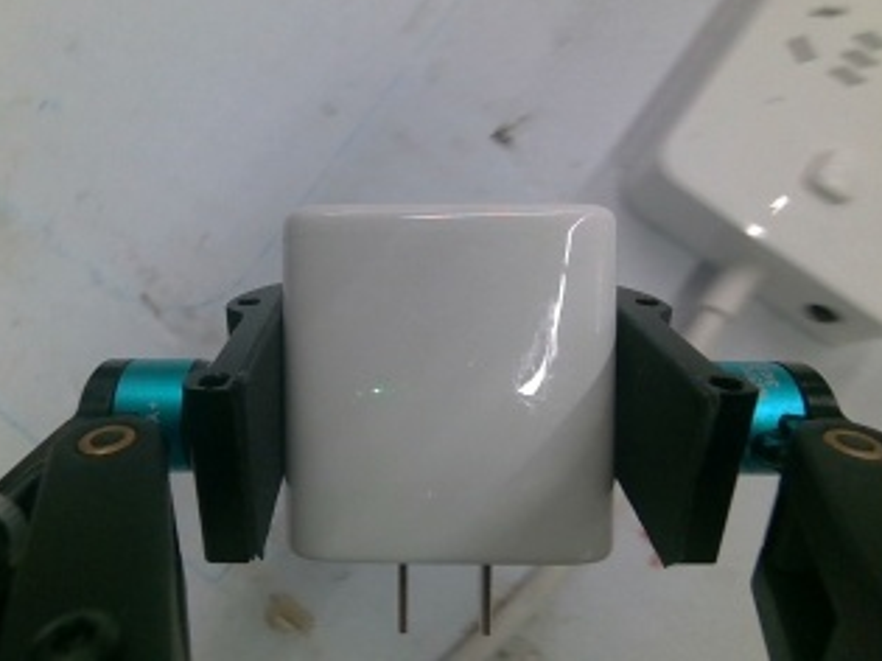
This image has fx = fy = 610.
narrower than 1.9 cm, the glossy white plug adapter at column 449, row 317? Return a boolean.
False

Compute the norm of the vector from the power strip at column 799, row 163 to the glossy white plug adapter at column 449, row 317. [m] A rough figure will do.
0.14 m.

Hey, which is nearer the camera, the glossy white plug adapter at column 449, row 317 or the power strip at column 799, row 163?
The glossy white plug adapter.

